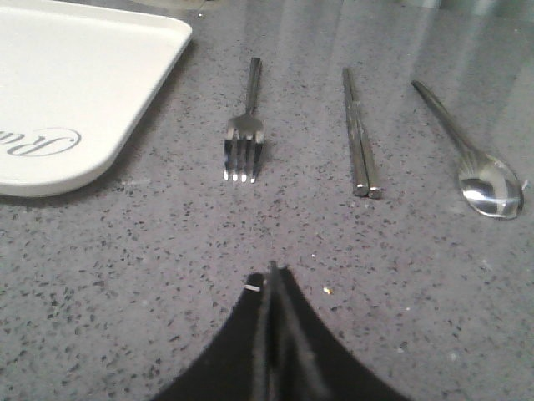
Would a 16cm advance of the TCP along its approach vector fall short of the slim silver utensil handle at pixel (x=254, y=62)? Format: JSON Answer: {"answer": true}
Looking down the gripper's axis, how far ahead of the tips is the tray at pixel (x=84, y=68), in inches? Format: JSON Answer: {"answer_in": 8.8}
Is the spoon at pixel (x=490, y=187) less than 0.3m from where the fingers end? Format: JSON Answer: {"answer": true}
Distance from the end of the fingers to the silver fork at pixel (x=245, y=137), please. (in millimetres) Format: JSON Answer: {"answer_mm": 139}
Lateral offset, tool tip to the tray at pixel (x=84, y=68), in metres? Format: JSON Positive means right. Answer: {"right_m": -0.139}
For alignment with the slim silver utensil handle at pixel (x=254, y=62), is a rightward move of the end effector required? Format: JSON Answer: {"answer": false}
